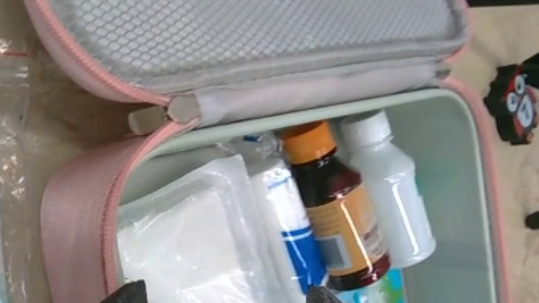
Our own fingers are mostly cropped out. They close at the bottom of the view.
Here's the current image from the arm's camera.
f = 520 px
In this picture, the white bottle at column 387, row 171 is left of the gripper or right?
right
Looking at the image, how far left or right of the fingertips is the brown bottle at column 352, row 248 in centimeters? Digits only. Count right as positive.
6.6
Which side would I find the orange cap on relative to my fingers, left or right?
right
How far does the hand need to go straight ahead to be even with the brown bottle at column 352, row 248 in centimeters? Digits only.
10.1
